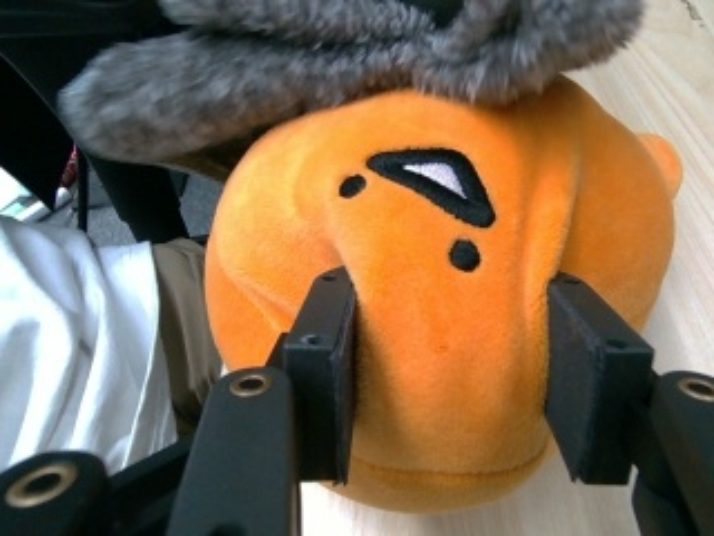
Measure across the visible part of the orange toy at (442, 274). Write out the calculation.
Real size ~ 7.4 cm
Opposite edges: (259, 144), (544, 347)
Size in pixels = sqrt((544 - 259)**2 + (347 - 144)**2) = 350 px
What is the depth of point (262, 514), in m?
0.046
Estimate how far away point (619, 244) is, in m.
0.103
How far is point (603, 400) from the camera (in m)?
0.070
